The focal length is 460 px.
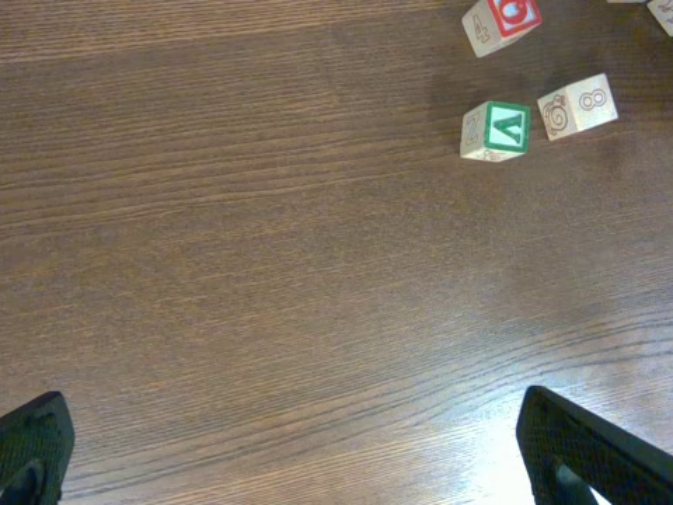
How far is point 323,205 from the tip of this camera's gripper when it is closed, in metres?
0.214

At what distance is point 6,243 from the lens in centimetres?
25.8

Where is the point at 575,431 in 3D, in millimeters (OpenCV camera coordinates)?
(41, 31, 80)

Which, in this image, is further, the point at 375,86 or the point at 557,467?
the point at 375,86

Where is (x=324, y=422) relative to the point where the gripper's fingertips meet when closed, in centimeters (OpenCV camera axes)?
(0.1, 7.9, 20.6)

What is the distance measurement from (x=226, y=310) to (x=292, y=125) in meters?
0.127

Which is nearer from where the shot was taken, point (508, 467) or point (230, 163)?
point (230, 163)

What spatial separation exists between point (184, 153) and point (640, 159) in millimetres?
325

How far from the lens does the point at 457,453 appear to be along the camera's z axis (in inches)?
12.65

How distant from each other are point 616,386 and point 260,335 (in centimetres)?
26.3

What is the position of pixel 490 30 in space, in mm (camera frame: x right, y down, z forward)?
(98, -142, 299)

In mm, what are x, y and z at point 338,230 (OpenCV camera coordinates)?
(1, -14, 302)

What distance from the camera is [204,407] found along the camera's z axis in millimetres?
284

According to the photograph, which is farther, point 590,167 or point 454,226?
point 590,167

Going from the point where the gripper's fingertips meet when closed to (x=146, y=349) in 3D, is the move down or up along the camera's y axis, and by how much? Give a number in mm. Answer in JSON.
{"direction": "down", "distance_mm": 27}

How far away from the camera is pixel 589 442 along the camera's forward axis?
0.077 metres

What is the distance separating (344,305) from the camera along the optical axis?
303mm

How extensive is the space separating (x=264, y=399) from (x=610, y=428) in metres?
0.241

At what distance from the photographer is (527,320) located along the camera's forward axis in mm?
331

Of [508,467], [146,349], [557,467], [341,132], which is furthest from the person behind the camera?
[508,467]

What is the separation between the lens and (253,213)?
11.40 inches

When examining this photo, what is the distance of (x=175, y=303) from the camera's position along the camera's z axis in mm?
280

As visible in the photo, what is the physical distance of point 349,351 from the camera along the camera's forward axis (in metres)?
0.304

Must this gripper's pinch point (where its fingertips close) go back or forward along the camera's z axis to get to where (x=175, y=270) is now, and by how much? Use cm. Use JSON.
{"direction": "forward", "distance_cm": 18.5}

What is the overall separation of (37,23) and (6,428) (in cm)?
28.6

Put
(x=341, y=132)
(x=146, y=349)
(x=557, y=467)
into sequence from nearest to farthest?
(x=557, y=467) → (x=146, y=349) → (x=341, y=132)

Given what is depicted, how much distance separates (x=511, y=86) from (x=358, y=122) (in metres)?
0.114
